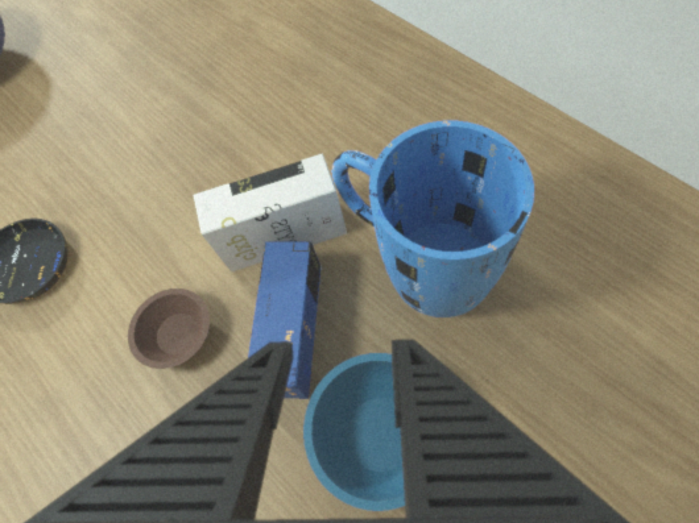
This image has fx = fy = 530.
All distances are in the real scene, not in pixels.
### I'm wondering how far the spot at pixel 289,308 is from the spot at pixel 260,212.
2.4 inches

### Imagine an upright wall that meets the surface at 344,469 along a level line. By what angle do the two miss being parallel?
40°

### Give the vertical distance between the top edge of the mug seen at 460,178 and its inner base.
3.9 inches

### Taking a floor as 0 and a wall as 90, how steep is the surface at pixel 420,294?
86°

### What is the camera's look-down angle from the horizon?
65°

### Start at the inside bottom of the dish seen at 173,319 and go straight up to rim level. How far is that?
0.6 inches

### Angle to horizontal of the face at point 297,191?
0°

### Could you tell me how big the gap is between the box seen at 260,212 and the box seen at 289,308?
0.3 inches

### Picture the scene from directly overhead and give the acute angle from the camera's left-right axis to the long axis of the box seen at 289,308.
86°

